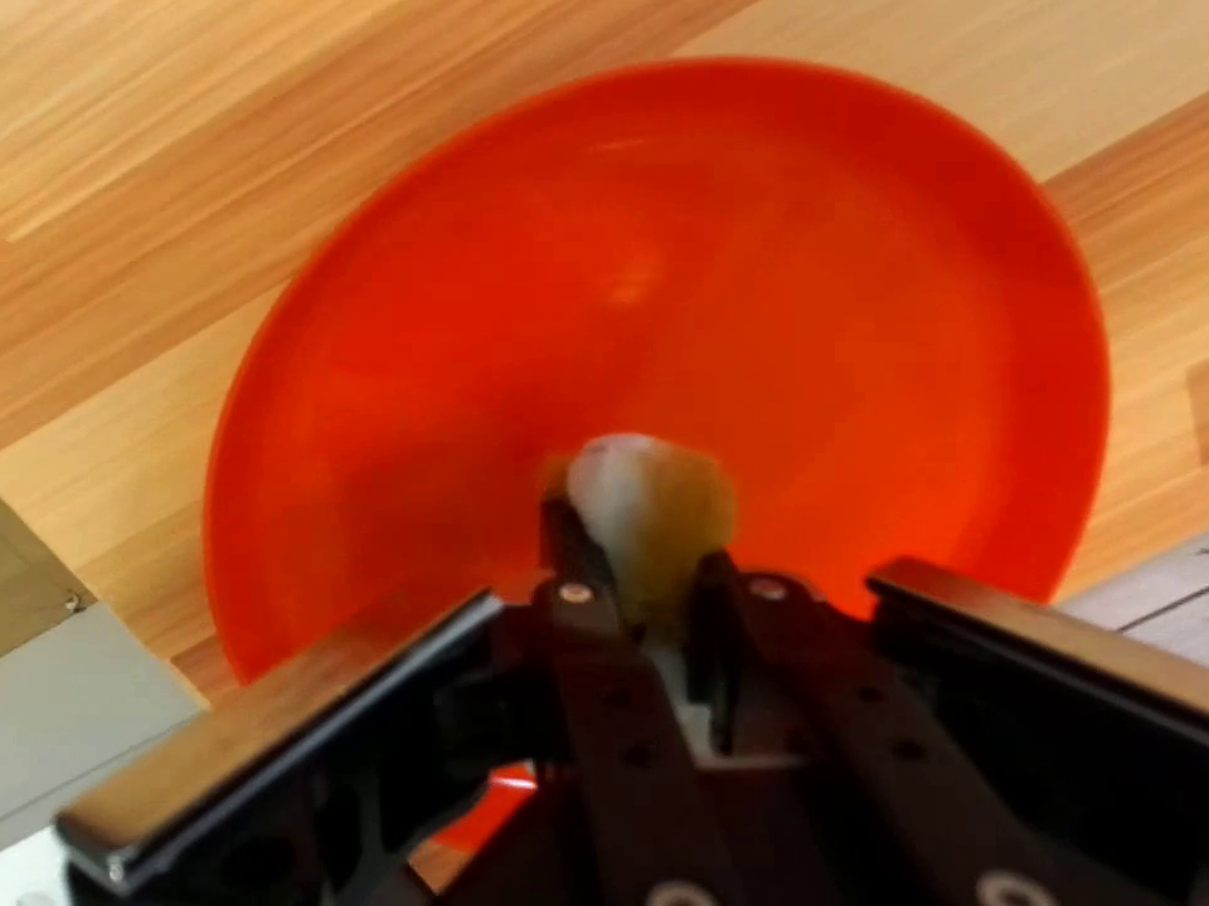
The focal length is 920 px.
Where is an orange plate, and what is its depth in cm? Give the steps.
Location: (862, 252)
Edge pixels: (230, 393), (1098, 307)
Span in the image = √((1098 - 230)² + (393 - 307)²) = 872 px
Physical span ≈ 15.9 cm
Distance from the camera = focal length × physical span / span in the image = 920 × 15.9 / 872 = 16.8 cm
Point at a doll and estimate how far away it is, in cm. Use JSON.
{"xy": [647, 508], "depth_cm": 15.2}
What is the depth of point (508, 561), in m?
0.205
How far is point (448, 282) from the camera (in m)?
0.171
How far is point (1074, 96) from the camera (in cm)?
17.5
